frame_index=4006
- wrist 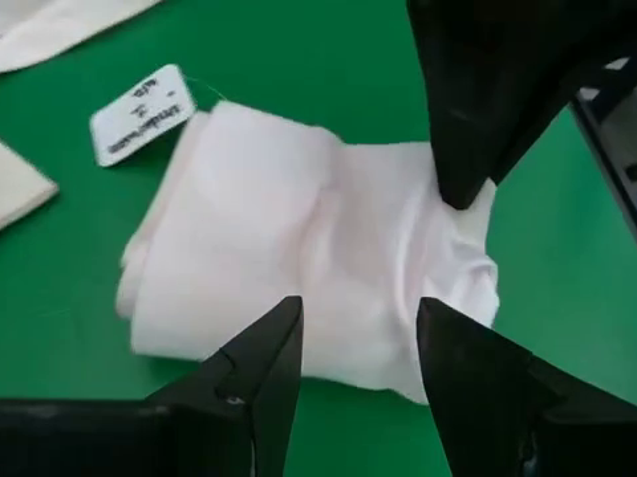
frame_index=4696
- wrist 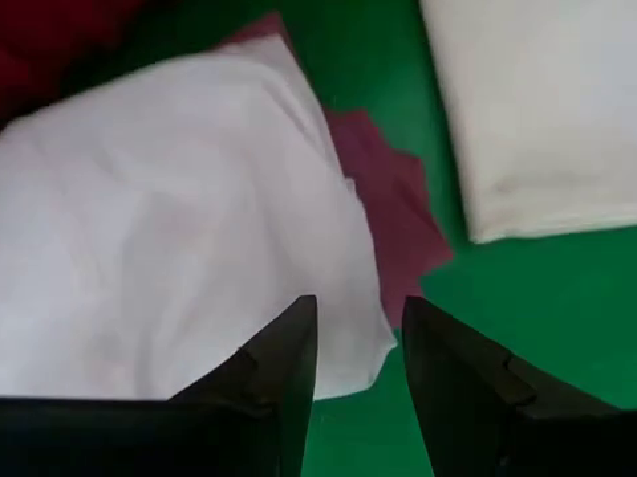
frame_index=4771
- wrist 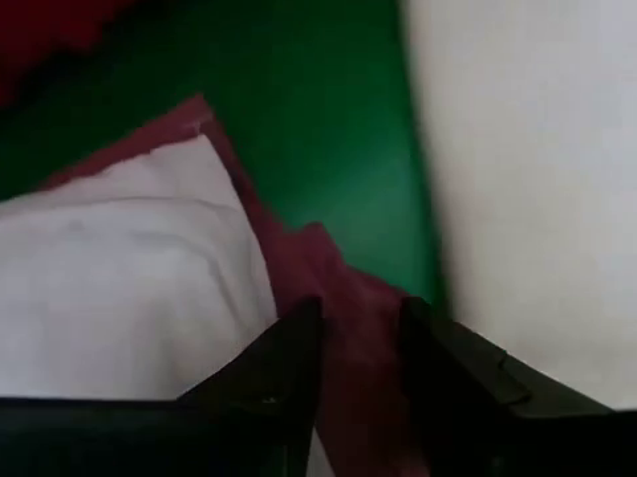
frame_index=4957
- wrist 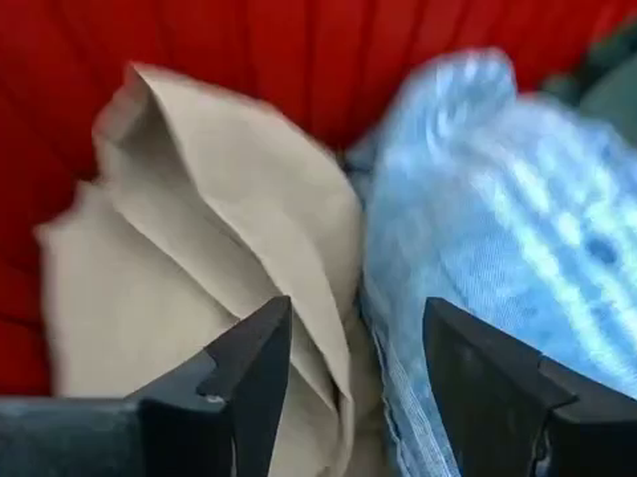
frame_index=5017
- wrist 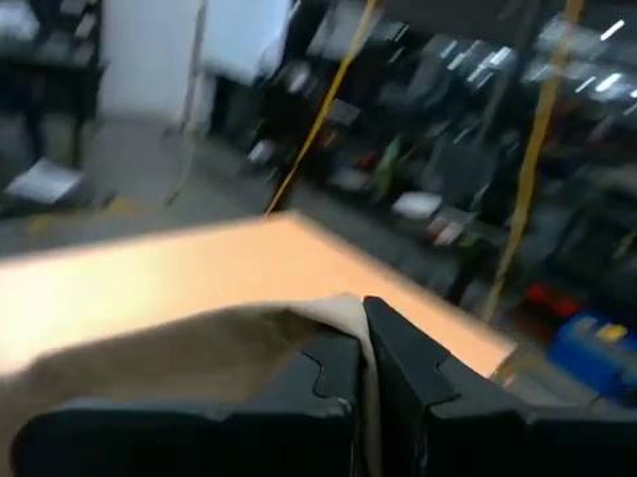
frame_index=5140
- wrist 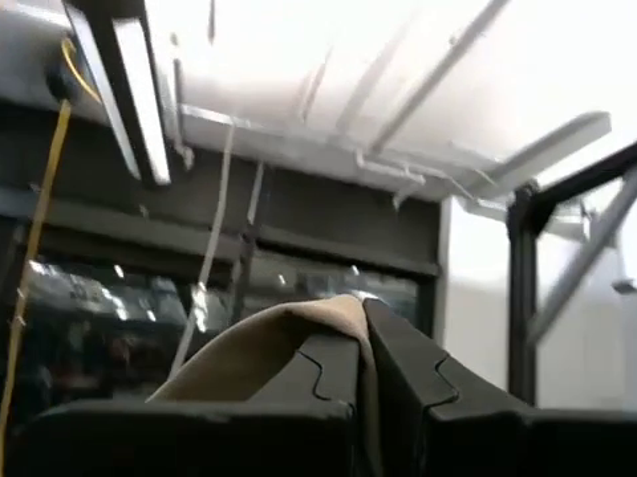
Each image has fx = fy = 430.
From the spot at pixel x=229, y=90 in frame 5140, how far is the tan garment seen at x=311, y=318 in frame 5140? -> About 249.6 cm, straight-line.
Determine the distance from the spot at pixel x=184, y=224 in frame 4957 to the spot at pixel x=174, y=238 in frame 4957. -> Estimated: 0.7 cm.
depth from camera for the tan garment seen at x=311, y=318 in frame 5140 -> Around 8.6 cm.
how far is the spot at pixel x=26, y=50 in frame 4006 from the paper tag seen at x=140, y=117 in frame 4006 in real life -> My estimate is 8.5 cm.
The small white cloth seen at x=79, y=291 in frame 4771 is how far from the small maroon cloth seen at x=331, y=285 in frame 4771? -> Somewhere around 6.6 cm.
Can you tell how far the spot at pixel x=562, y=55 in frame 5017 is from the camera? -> Roughly 249.9 cm.
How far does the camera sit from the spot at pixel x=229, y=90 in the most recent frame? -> The camera is 238.3 cm from the spot at pixel x=229, y=90 in the most recent frame.
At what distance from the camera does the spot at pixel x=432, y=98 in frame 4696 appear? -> Roughly 17.1 cm.
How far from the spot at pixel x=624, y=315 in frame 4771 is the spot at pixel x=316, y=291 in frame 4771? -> 8.2 cm or so.
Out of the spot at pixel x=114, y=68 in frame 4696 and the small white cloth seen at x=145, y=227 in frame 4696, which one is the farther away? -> Farther: the spot at pixel x=114, y=68 in frame 4696
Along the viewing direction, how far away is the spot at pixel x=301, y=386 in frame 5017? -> Looks like 6.2 cm.
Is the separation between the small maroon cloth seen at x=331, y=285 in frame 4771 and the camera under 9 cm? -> no
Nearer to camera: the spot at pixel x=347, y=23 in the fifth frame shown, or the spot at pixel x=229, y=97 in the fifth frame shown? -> The spot at pixel x=347, y=23 in the fifth frame shown is the nearer one.
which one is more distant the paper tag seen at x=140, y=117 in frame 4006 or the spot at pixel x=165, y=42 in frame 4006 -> It would be the spot at pixel x=165, y=42 in frame 4006.
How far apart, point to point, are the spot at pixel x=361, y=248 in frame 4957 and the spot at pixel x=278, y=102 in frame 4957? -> About 9.7 cm apart.
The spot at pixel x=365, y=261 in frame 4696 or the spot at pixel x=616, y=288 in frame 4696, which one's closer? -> The spot at pixel x=365, y=261 in frame 4696, it seems.
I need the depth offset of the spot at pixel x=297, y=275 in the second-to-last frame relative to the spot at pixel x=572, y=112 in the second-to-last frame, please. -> I'd say -155.8 cm.
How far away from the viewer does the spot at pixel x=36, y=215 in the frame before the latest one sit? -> It's roughly 240.8 cm from the lens.
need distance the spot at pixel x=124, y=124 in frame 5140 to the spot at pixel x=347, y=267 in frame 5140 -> My estimate is 201.5 cm.
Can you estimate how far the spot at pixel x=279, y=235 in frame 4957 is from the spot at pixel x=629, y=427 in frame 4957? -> 14.2 cm
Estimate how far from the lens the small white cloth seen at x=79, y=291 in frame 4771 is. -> The small white cloth seen at x=79, y=291 in frame 4771 sits about 11.0 cm away.
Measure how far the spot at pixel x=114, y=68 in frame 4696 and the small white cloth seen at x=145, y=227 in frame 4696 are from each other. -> They're about 9.2 cm apart.
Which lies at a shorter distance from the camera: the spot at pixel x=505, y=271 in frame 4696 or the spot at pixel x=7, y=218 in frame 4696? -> Pretty sure it's the spot at pixel x=7, y=218 in frame 4696.
